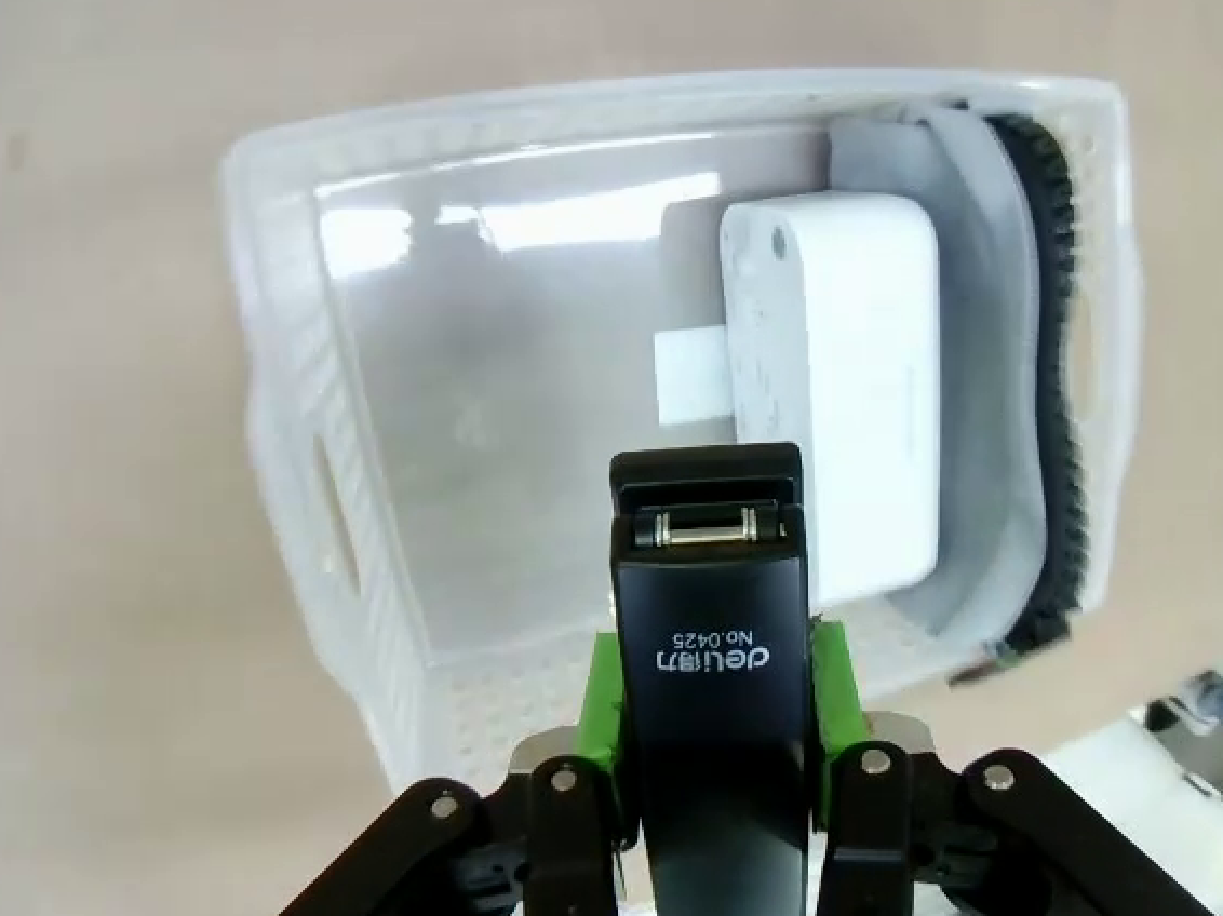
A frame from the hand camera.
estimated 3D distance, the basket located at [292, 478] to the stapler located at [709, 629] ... 13.2 centimeters
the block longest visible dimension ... 13.2 centimeters
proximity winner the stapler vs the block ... the stapler
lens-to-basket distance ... 18.9 centimeters
